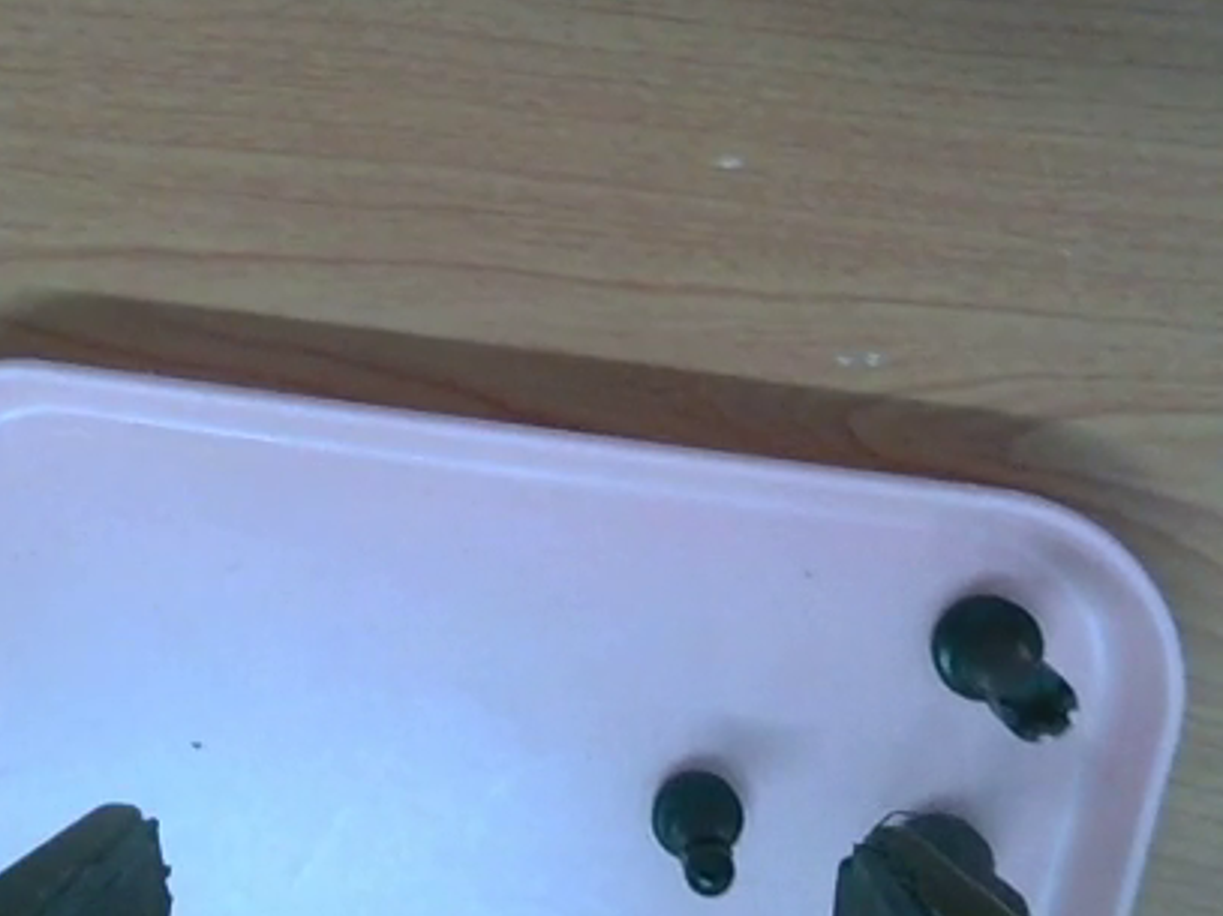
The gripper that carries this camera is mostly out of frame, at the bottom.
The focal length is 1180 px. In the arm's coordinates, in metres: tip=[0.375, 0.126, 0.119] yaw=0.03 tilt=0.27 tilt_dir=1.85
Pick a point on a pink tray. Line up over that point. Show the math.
Pink tray: pixel (398, 659)
Going straight down, the gripper lands at: (558, 555)
Error right in the image ≈ -0.028 m
Error up in the image ≈ -0.019 m
Image right, in the arm's axes = (cos(yaw), sin(yaw)) = (cos(0.03), sin(0.03)) = (1.000, 0.030)
Image up, in the arm's axes = (-sin(yaw), cos(yaw)) = (-0.030, 1.000)
Move = error right · image right + error up · image up = -0.028 · (1.000, 0.030) + (-0.019) · (-0.030, 1.000) = (-0.027, -0.020) m
Goal = tip + move = (0.375, 0.126) + (-0.027, -0.020) = (0.348, 0.106) m
Length of the move = √((-0.027)² + (-0.020)²) = 0.034 m
Already lined up (within 0.02 m)? 0.034 ≥ 0.02, so no
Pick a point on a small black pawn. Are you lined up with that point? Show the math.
Small black pawn: pixel (698, 809)
Going straight down, the gripper lands at: (558, 555)
Error right in the image ≈ 0.024 m
Error up in the image ≈ -0.043 m
Image right, in the arm's axes = (cos(yaw), sin(yaw)) = (cos(0.03), sin(0.03)) = (1.000, 0.030)
Image up, in the arm's axes = (-sin(yaw), cos(yaw)) = (-0.030, 1.000)
Move = error right · image right + error up · image up = 0.024 · (1.000, 0.030) + (-0.043) · (-0.030, 1.000) = (0.025, -0.042) m
Goal = tip + move = (0.375, 0.126) + (0.025, -0.042) = (0.400, 0.084) m
Length of the move = √(0.025² + (-0.042)²) = 0.049 m
Lined up (within 0.02 m)? 0.049 ≥ 0.02, so no
